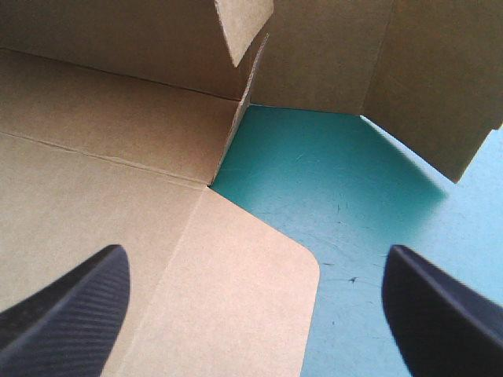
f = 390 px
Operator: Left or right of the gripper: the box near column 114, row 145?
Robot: Left.
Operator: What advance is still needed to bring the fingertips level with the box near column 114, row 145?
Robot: 8.0 inches.
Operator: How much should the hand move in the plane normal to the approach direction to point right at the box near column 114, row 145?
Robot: Left by 4.5 inches / down by 0.8 inches.
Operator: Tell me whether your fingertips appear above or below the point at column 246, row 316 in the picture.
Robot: Above.
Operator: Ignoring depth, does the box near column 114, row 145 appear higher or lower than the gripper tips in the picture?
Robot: Higher.
